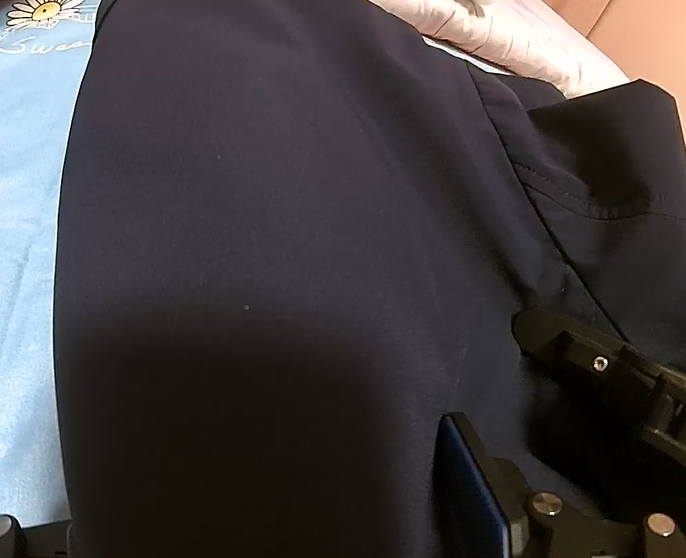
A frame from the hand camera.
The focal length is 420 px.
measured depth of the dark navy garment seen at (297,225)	10.5 centimetres
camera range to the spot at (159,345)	7.8 centimetres
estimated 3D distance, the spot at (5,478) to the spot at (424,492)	13.0 centimetres
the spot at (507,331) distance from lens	15.3 centimetres
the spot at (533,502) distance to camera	7.2 centimetres
